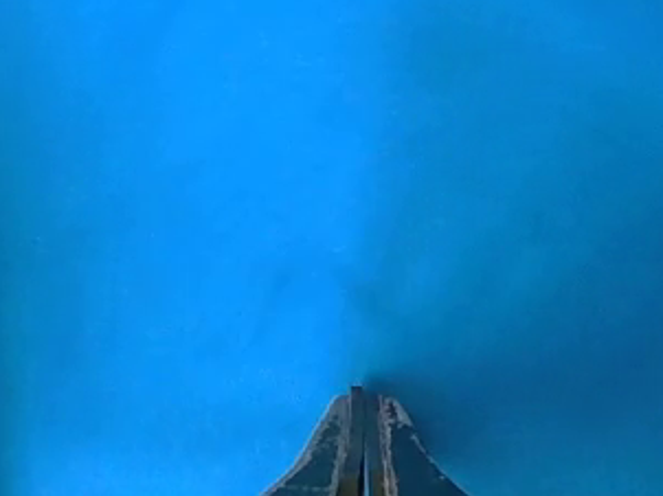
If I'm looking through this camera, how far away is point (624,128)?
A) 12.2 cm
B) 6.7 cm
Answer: A)
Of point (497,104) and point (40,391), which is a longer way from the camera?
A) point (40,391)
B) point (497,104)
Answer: A)
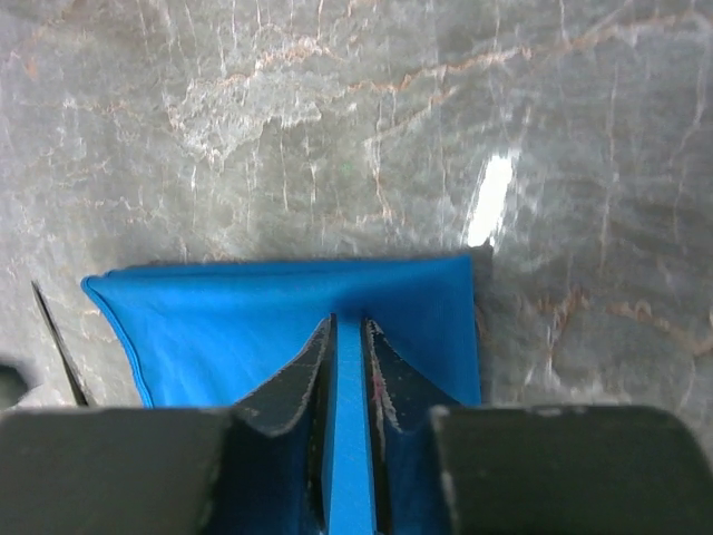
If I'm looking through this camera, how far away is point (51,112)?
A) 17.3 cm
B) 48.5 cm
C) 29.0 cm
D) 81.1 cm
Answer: C)
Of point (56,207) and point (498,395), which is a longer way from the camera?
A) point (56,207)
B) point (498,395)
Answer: A)
